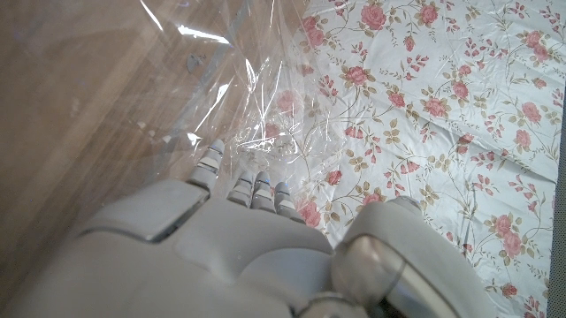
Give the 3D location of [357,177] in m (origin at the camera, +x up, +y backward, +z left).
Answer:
(-0.029, -0.512, -0.186)

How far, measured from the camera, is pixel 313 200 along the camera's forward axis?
48.7 centimetres

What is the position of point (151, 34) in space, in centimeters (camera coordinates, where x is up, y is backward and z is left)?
(8.2, -13.2, 9.1)

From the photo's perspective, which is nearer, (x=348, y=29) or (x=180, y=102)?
(x=180, y=102)

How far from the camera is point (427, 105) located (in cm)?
55.8

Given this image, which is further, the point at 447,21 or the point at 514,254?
the point at 447,21

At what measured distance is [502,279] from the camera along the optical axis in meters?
0.494

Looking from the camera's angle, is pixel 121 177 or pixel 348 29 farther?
pixel 348 29

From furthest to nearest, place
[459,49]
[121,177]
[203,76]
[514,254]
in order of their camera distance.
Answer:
1. [459,49]
2. [514,254]
3. [203,76]
4. [121,177]

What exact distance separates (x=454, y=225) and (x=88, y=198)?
26.89 inches

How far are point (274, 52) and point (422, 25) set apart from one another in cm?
50.3

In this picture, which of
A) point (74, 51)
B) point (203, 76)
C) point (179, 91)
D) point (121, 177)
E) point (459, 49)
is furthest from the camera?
point (459, 49)

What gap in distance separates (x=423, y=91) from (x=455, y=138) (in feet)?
0.494

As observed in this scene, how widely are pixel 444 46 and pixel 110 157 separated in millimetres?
826

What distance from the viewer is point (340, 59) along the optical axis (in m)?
0.553

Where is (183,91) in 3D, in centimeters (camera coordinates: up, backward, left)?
(6.5, -18.4, 9.6)

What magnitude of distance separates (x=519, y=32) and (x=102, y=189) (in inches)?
42.74

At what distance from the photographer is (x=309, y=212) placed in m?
0.477

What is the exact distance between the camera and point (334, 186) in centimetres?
50.3

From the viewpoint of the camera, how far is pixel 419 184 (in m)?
0.523

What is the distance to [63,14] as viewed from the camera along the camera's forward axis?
87mm

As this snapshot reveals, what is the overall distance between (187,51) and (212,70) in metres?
0.049

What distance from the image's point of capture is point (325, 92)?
530mm
